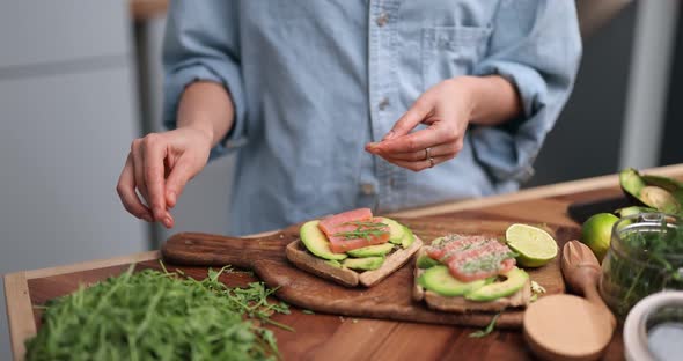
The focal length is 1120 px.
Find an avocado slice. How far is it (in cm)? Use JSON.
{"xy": [447, 282], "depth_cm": 100.4}
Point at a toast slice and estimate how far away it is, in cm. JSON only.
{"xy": [347, 273], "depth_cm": 103.8}
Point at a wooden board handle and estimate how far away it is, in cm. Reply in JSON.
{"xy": [221, 250], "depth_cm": 111.9}
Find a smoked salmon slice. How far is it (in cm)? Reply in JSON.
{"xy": [472, 257], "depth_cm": 101.7}
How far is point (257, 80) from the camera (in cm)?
130.5
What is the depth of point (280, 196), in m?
1.327
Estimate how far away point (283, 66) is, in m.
1.265
